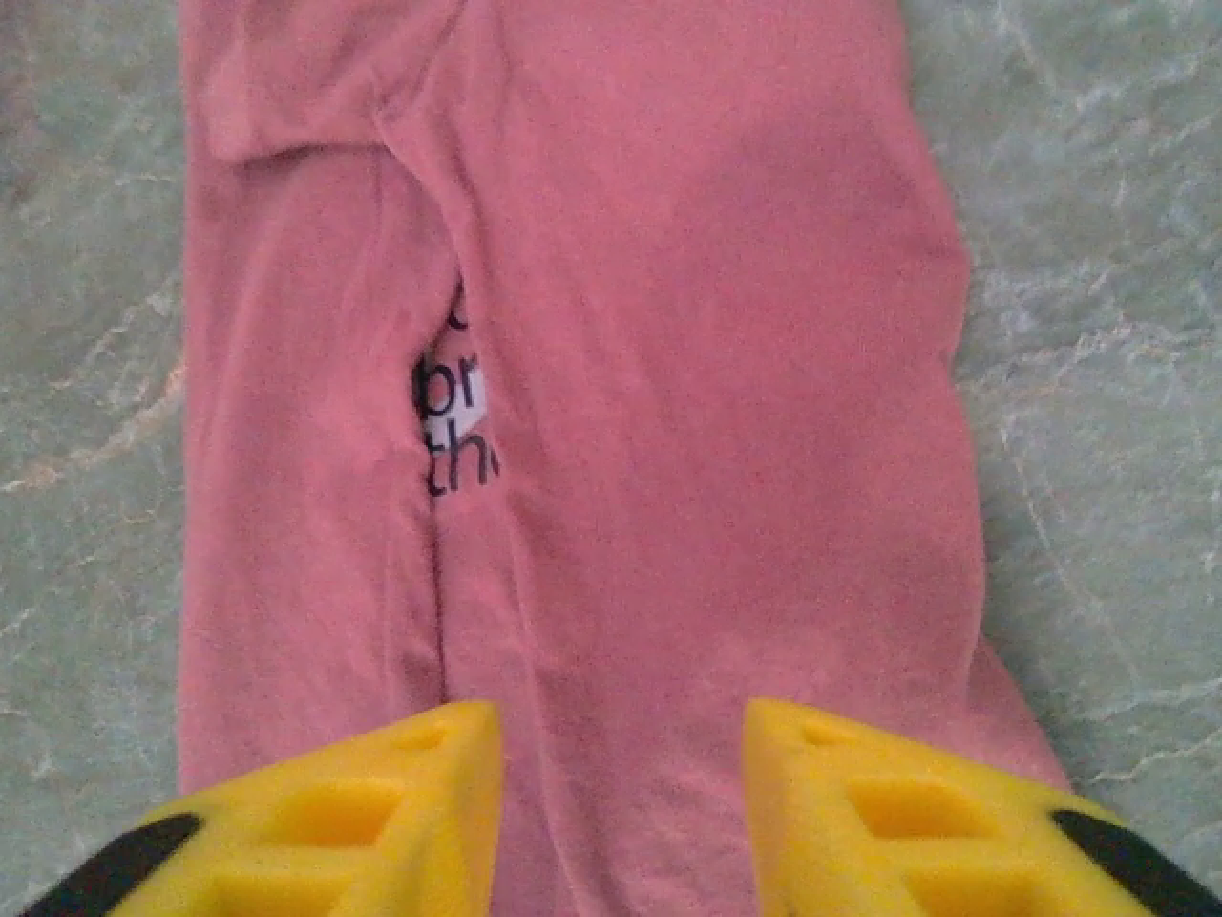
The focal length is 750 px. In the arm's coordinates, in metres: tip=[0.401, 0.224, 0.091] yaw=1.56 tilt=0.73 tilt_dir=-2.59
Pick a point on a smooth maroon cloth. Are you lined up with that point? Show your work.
Smooth maroon cloth: pixel (579, 430)
Going straight down, the gripper lands at: (762, 665)
Error right in the picture ≈ -0.043 m
Error up in the picture ≈ 0.053 m
Picture right, in the arm's axes = (cos(yaw), sin(yaw)) = (cos(1.56), sin(1.56)) = (0.011, 1.000)
Picture up, in the arm's axes = (-sin(yaw), cos(yaw)) = (-1.000, 0.011)
Move = error right * picture right + error up * picture up = -0.043 * (0.011, 1.000) + 0.053 * (-1.000, 0.011) = (-0.053, -0.042) m
Target = tip + move = (0.401, 0.224) + (-0.053, -0.042) = (0.348, 0.182) m
Distance to move = sqrt((-0.053)^2 + (-0.042)^2) = 0.068 m
Lined up (within 0.02 m)? 0.068 >= 0.02, so no
